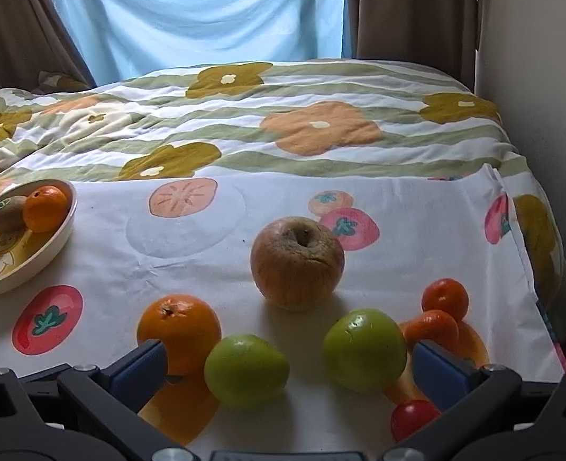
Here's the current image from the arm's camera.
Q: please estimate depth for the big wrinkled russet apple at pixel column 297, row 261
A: 10.8 in
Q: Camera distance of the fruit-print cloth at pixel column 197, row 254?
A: 14.6 in
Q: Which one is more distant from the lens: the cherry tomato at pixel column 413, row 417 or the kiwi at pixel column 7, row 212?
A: the kiwi
